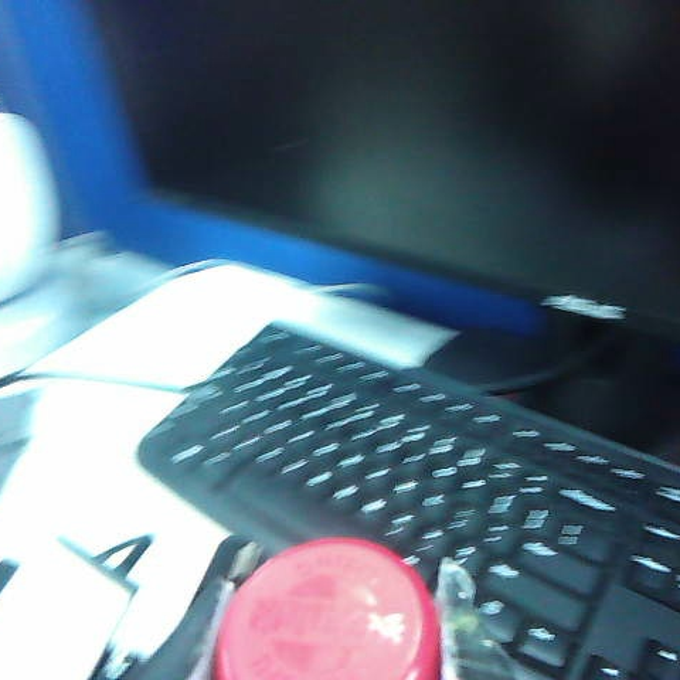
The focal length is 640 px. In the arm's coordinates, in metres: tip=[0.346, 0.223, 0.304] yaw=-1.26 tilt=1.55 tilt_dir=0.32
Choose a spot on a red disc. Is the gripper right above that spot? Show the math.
Red disc: at (327, 612)
Spot straight below the gripper: (336, 588)
Error right in the picture ≈ 0.000 m
Error up in the picture ≈ -0.006 m
Picture right, in the arm's axes = (cos(yaw), sin(yaw)) = (cos(-1.26), sin(-1.26)) = (0.306, -0.952)
Picture up, in the arm's axes = (-sin(yaw), cos(yaw)) = (0.952, 0.306)
Move = error right × picture right + error up × picture up = 0.000 × (0.306, -0.952) + (-0.006) × (0.952, 0.306) = (-0.006, -0.002) m
Goal = tip + move = (0.346, 0.223) + (-0.006, -0.002) = (0.340, 0.221) m
Length of the move = √((-0.006)² + (-0.002)²) = 0.006 m
Lined up (within 0.02 m)? 0.006 < 0.02, so yes
